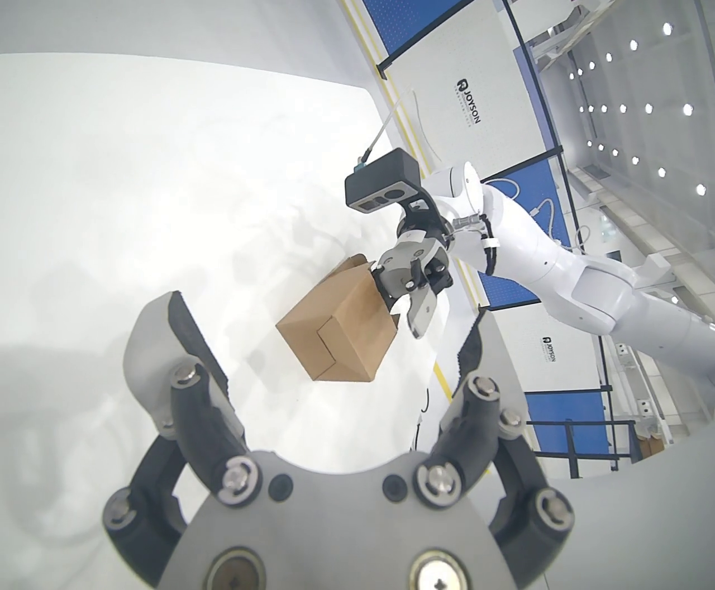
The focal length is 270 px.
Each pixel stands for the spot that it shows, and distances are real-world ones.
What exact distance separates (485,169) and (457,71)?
891mm

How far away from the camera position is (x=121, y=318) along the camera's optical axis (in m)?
0.17

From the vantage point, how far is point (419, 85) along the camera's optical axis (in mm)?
2456

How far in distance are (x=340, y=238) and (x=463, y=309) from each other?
2876 mm

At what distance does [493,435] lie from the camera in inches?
2.85

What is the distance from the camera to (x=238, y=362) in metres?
0.23

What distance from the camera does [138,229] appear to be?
192mm

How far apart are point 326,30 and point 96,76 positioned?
2507mm

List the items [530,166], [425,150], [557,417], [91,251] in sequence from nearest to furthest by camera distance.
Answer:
[91,251]
[530,166]
[425,150]
[557,417]

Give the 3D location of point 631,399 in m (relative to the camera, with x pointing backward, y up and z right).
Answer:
(-3.038, -1.242, 3.611)

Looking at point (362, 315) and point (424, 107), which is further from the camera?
point (424, 107)

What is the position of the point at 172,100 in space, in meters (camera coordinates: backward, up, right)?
(-0.230, 0.181, -0.154)

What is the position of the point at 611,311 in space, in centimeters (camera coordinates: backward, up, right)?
(-40.2, -1.8, 43.1)

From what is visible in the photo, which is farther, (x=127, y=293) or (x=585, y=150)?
(x=585, y=150)

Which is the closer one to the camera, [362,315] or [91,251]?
[91,251]

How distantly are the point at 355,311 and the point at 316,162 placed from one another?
250 mm

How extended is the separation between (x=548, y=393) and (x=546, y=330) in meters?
0.83

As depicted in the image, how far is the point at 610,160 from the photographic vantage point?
4.37 metres

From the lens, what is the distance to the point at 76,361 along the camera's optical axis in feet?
0.49

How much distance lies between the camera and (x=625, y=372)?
125.34 inches

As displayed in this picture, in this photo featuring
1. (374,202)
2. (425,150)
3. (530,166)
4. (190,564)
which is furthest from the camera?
(425,150)

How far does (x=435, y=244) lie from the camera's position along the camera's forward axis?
276 millimetres

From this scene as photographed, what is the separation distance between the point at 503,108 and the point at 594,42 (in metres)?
3.72
